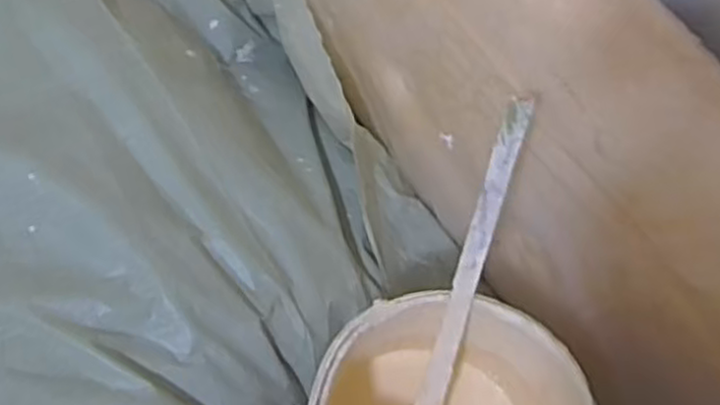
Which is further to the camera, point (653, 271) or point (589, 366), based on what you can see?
point (589, 366)

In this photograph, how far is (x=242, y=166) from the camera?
0.670 m

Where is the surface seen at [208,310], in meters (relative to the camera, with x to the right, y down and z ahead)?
(-0.123, 0.085, 0.586)

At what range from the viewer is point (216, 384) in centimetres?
56.9

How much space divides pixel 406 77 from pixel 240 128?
0.165m

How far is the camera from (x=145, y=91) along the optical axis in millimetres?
667

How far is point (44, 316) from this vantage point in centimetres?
54.9

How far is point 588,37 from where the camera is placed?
1.578 ft

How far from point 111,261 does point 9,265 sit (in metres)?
0.082

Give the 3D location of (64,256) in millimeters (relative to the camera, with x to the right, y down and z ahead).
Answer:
(-236, 42, 570)

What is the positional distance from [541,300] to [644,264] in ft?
0.522

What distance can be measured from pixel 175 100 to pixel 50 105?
0.369 feet

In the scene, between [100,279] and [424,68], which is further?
[424,68]

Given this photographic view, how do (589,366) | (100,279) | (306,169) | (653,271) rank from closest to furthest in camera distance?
(653,271) → (100,279) → (589,366) → (306,169)

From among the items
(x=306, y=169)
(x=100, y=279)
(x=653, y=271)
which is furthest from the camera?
(x=306, y=169)

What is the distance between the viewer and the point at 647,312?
1.756 feet

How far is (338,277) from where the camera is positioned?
0.652 metres

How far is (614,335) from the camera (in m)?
0.590

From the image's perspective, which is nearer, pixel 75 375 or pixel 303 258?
pixel 75 375

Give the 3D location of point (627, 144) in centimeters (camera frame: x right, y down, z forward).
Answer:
(15.8, -3.6, 48.1)

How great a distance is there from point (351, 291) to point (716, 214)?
0.972 ft

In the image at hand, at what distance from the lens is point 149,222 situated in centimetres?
59.7

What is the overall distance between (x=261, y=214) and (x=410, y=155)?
6.95 inches
